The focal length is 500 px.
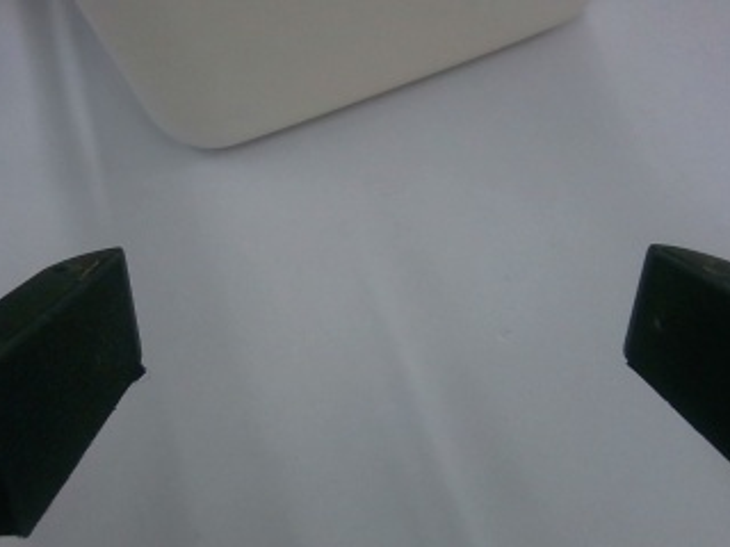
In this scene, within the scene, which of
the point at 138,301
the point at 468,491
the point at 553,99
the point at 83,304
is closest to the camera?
the point at 83,304

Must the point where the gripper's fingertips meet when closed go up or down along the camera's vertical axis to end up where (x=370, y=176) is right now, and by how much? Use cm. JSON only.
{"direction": "up", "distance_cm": 5.3}

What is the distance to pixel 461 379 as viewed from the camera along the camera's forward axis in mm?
208

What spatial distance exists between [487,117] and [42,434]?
0.240m

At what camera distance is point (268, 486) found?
191 millimetres

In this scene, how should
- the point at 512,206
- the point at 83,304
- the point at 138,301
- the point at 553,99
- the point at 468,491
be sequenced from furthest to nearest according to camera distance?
1. the point at 553,99
2. the point at 512,206
3. the point at 138,301
4. the point at 468,491
5. the point at 83,304

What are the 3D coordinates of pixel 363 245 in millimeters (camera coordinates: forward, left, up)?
(228, 1, 13)

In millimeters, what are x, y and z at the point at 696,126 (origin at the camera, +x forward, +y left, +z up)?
(256, -168, 75)

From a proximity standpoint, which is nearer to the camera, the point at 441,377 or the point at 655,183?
the point at 441,377

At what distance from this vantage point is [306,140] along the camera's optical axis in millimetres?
247

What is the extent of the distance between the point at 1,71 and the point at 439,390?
282 millimetres

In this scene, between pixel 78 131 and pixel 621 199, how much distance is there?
0.888 feet

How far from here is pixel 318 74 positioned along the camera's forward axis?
21.8 cm

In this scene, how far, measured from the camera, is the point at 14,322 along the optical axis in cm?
6.3

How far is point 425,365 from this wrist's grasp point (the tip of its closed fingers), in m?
0.104

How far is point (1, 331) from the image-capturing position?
6.0cm

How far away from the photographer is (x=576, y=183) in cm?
24.2

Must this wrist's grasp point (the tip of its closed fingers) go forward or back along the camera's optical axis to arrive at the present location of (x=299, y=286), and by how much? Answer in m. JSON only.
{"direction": "forward", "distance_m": 0.108}

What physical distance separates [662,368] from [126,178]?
234 millimetres

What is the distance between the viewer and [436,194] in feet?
0.782

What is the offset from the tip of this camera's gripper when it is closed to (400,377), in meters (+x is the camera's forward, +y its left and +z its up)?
(0.095, -0.010, -0.037)

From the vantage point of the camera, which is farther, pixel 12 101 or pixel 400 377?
pixel 12 101

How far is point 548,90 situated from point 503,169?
0.187 ft

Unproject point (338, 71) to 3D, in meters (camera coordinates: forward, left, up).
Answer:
(0.221, 0.012, 0.090)

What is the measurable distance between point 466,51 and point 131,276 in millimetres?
194

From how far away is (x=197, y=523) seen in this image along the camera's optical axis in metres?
0.185

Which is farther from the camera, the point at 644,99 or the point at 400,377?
the point at 644,99
